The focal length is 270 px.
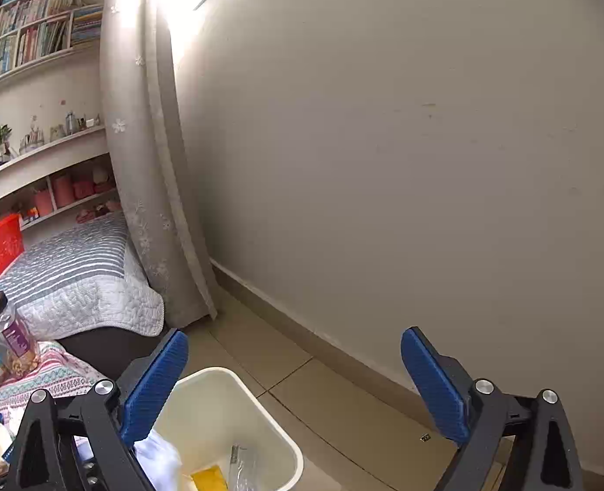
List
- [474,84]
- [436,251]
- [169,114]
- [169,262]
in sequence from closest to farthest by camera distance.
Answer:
[474,84], [436,251], [169,114], [169,262]

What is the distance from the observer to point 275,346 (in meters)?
0.748

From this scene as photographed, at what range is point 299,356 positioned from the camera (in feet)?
2.316

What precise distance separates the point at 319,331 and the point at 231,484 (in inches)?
16.89

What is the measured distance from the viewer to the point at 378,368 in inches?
21.05

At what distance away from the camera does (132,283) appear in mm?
515

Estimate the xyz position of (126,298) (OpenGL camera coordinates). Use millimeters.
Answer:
(-369, -109, -472)

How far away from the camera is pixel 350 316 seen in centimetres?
56.1

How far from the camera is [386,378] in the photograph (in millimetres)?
516

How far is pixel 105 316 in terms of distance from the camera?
42.1 cm

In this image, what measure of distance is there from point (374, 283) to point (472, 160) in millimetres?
281

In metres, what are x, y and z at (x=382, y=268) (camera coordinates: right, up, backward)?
(0.141, -0.040, -0.459)

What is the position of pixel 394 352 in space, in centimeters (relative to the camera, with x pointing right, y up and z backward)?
(18.9, -21.7, -49.4)

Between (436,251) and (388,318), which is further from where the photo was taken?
(388,318)

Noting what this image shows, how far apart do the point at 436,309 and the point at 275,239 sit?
0.418 meters

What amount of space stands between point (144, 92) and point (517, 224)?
818 mm

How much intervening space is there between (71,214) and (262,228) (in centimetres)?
117.4

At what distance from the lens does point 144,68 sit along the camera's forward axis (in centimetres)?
50.0

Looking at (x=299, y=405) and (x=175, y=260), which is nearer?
(x=299, y=405)

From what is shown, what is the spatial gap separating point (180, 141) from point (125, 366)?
0.623 meters

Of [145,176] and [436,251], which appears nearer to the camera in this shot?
[436,251]

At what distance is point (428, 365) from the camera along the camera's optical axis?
0.260 feet

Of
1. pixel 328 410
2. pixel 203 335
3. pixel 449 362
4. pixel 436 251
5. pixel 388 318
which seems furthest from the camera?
pixel 203 335
